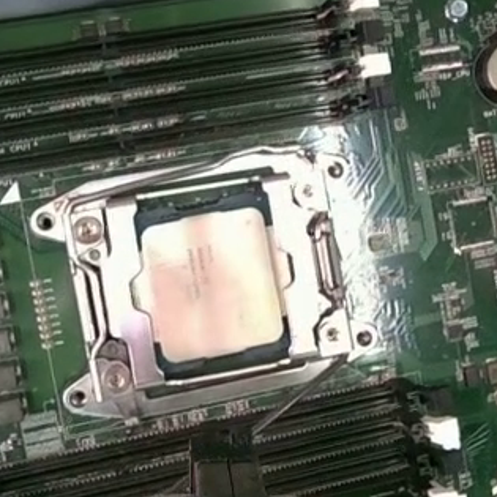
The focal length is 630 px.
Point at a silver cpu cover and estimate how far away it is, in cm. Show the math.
Pixel: (209, 283)
Edges: (79, 306), (338, 256)
Apparent size = √((338 − 79)² + (306 − 256)²) = 264 px
Physical size ≈ 8.2 cm
Distance = focal length × physical size / apparent size = 630 × 8.2 / 264 = 19.6 cm
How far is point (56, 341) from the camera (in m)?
0.193
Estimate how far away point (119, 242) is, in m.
0.189
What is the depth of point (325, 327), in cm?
19.8
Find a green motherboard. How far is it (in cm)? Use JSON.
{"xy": [11, 158], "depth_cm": 18.9}
